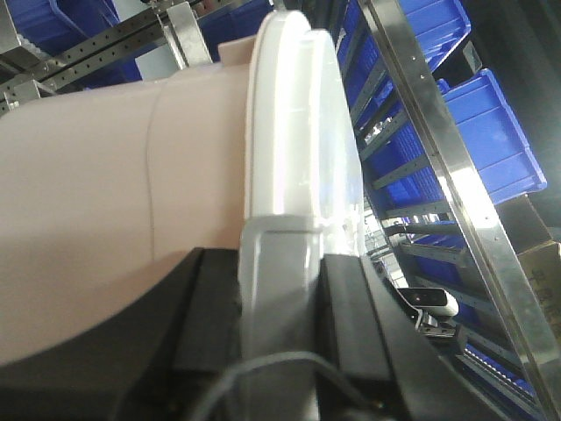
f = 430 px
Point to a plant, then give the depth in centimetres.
not found
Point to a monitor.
can't see any monitor
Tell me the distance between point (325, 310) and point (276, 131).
~4.1 cm
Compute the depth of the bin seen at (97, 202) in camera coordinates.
~11.6 cm
